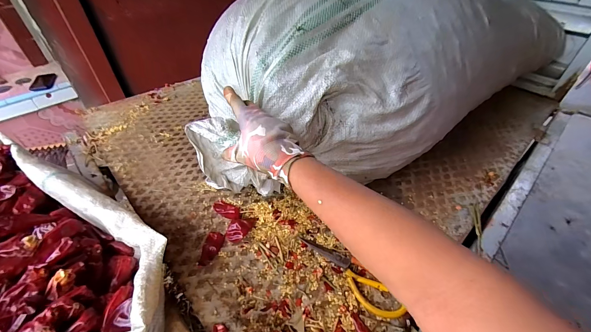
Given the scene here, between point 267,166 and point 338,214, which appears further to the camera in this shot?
point 267,166

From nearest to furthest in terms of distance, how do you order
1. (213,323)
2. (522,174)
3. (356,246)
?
(356,246) < (213,323) < (522,174)

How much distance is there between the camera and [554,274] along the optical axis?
90.8cm

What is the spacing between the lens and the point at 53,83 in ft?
3.535

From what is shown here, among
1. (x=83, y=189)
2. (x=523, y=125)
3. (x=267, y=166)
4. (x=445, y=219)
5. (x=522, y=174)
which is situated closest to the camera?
(x=267, y=166)

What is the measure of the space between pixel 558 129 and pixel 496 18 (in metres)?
0.392

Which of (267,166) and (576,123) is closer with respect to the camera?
(267,166)

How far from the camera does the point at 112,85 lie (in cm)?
106.6

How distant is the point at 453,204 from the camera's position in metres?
0.540

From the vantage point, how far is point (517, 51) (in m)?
0.585

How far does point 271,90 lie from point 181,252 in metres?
0.305

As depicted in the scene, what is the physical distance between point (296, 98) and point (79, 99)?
1193 mm

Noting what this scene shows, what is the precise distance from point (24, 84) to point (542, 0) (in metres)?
1.770

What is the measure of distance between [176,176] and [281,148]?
1.157 ft

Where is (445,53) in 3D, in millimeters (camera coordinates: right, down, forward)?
(250, -187, 444)

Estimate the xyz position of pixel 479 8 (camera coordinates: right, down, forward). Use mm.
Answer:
(343, -293, 496)

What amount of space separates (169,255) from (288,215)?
0.214 metres

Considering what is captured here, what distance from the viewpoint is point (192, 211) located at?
1.676ft

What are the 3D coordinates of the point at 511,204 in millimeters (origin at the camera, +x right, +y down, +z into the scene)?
(447, 80, 551)

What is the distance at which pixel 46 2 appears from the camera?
840 mm

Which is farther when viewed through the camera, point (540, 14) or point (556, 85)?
point (556, 85)

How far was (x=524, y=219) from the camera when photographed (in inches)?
40.36

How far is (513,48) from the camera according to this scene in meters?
0.564
